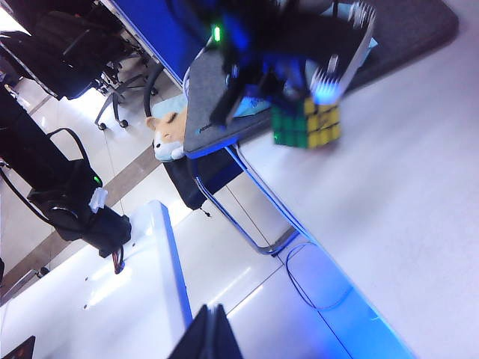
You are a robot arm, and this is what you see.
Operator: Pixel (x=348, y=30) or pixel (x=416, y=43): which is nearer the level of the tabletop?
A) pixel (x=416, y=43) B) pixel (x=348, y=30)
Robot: A)
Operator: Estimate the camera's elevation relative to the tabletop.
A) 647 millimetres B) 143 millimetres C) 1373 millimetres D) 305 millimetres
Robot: D)
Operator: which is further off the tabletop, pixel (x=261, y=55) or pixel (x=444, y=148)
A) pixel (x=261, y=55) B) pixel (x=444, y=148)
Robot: A)
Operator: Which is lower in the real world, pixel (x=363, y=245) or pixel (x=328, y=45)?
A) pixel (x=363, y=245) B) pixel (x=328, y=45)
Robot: A)
